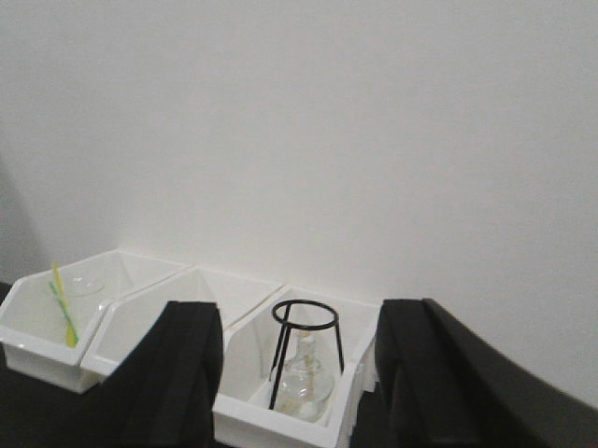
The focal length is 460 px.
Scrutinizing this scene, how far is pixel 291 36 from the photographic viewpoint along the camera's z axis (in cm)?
63.7

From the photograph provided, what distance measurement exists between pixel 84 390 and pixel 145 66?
1.554 feet

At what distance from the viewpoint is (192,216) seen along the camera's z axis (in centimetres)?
73.5

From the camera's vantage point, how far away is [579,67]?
52.6cm

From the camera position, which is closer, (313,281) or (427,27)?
(427,27)

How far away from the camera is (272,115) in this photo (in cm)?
66.4

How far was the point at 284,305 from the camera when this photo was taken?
23.52 inches

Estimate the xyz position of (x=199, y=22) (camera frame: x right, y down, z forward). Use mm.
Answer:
(-145, -275, 685)

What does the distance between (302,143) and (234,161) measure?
113mm

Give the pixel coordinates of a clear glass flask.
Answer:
[303, 376]

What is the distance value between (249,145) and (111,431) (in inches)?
24.69

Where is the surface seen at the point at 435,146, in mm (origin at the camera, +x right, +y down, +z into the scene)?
(175, -81, 591)

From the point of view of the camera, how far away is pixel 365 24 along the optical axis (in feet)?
1.971

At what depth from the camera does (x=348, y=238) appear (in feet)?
2.126

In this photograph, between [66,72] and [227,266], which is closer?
[227,266]

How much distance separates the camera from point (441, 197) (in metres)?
0.596

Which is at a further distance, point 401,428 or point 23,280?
point 23,280

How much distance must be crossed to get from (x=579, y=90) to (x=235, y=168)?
45.1 cm
